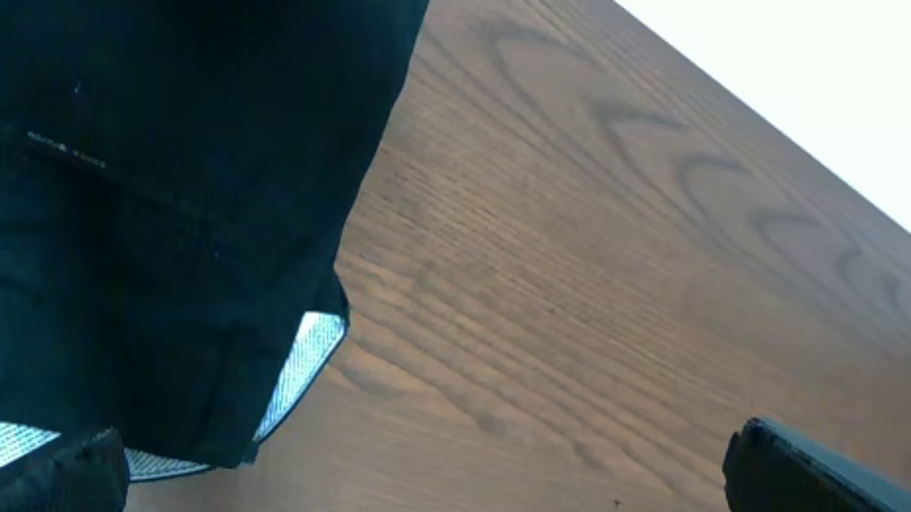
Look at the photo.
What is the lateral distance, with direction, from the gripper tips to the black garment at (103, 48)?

left: 123 mm

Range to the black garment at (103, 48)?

240 mm

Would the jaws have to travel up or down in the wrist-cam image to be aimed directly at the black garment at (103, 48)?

up

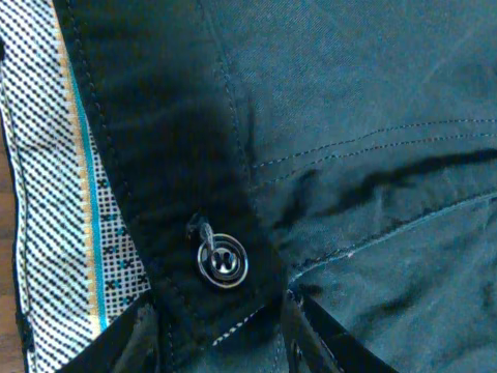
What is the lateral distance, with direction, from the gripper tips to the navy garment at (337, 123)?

right: 42 mm

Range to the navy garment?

125 mm

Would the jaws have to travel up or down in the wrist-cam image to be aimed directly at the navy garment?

up

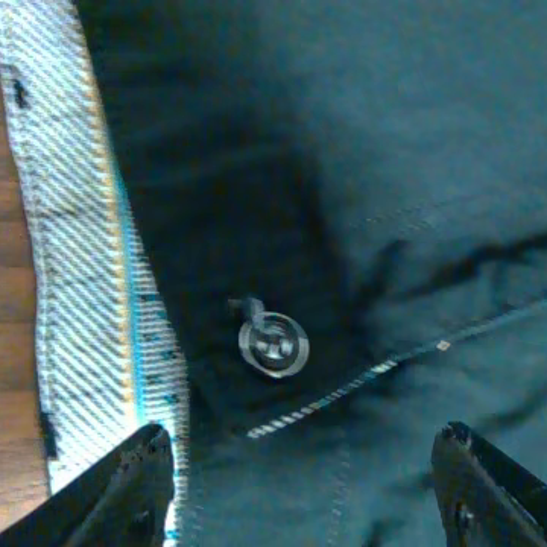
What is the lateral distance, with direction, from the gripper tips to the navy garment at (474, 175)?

right: 52 mm

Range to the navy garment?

148 mm

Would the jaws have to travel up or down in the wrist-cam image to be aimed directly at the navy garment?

up

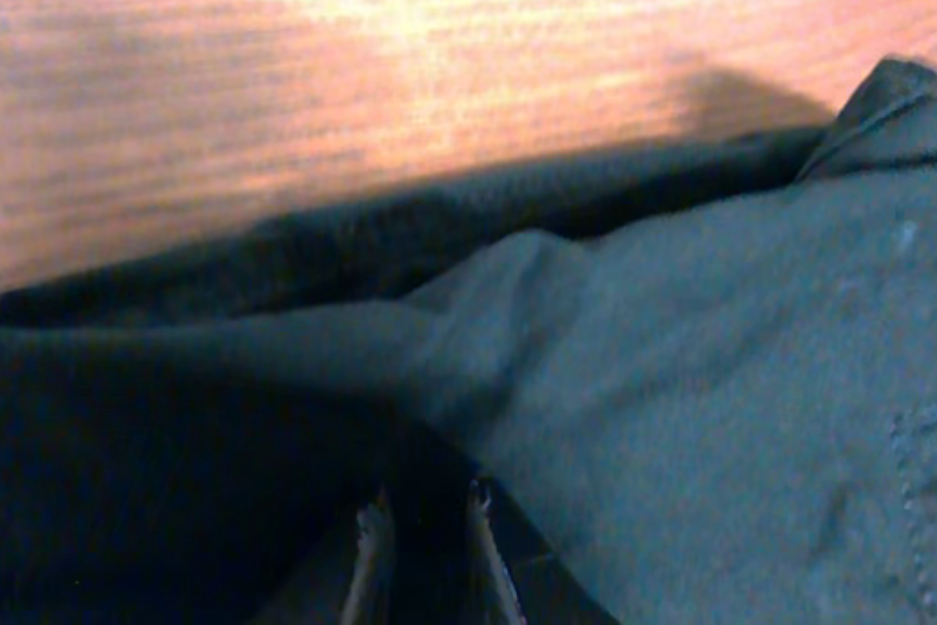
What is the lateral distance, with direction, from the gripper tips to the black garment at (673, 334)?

right: 58 mm

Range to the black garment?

138 mm

